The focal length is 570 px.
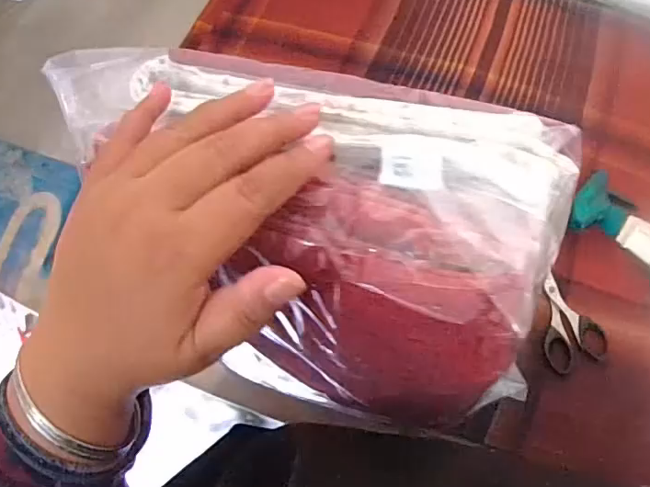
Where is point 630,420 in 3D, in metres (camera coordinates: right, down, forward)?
(0.292, 0.173, 0.473)

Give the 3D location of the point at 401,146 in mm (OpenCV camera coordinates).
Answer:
(33, -43, 243)

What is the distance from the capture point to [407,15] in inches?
27.42

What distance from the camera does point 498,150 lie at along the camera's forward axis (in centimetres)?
24.0

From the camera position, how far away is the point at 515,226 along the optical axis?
0.723 ft

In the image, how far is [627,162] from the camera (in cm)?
58.8

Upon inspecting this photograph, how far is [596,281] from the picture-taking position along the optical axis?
1.706ft

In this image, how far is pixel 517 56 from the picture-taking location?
0.661 m

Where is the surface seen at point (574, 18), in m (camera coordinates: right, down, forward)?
(0.323, -0.316, 0.674)

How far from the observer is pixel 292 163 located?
0.223 m

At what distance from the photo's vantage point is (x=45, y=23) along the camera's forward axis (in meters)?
0.815

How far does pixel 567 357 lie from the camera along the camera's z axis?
505mm
